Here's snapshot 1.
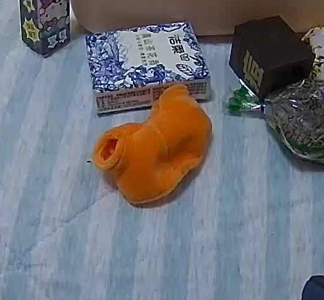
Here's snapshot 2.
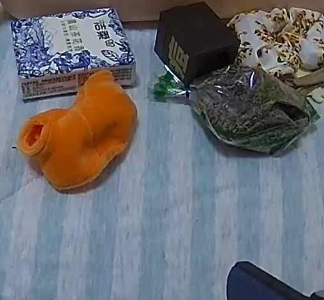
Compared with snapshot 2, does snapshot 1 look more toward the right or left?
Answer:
Left
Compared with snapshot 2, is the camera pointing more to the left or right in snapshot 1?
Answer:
Left
